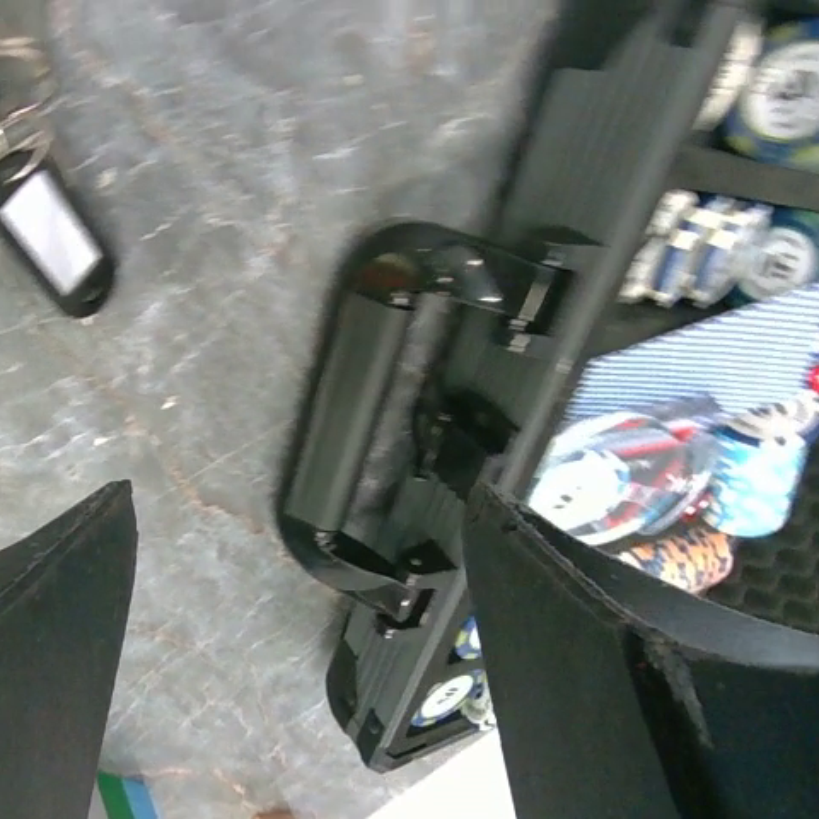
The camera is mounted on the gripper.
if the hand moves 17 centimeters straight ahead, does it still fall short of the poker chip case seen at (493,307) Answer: no
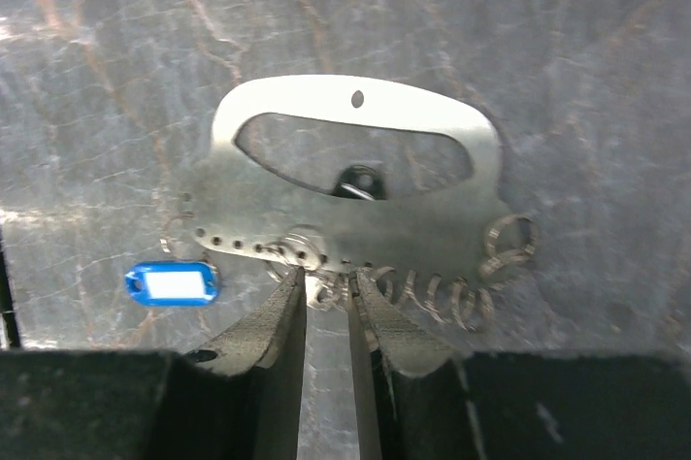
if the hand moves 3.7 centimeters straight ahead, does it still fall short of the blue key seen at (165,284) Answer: no
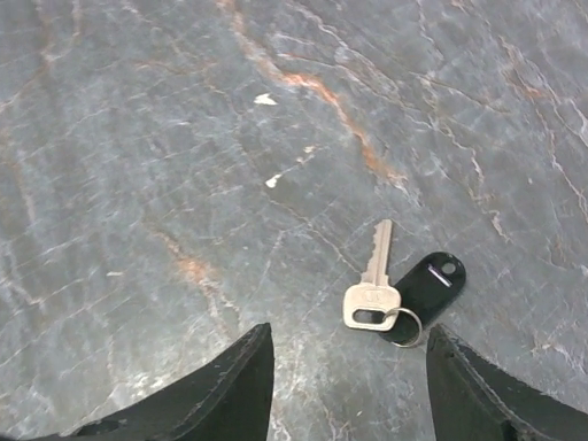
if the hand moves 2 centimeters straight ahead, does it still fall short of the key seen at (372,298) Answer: yes
